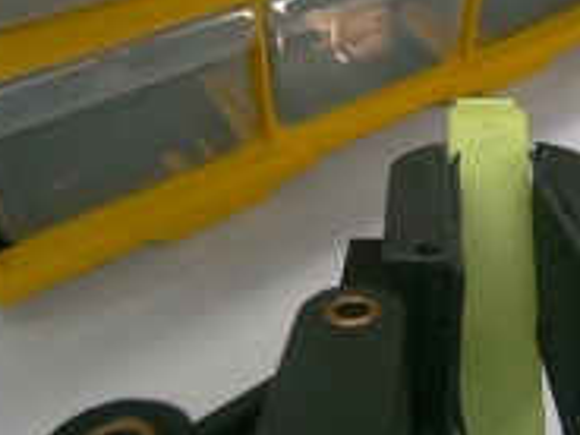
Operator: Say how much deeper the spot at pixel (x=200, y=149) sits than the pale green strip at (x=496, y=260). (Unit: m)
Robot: 0.227
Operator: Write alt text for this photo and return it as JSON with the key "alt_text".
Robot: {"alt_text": "Black gripper holding a pale green strip near a yellow-framed clear compartment case on a white surface"}
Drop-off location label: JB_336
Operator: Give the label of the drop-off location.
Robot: JB_336
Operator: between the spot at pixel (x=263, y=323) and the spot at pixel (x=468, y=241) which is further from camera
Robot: spot at pixel (x=263, y=323)
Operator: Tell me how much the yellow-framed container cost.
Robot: Can't tell from the photo.
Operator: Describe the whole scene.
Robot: Black gripper jaws hold an upright pale green strip on the right side of the view. Behind them, a yellow-framed container with clear compartments runs across the top left, resting on a whitish surface. A few indistinct items are visible through the clear panels.
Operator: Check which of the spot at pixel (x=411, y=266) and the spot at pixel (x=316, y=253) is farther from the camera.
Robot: spot at pixel (x=316, y=253)
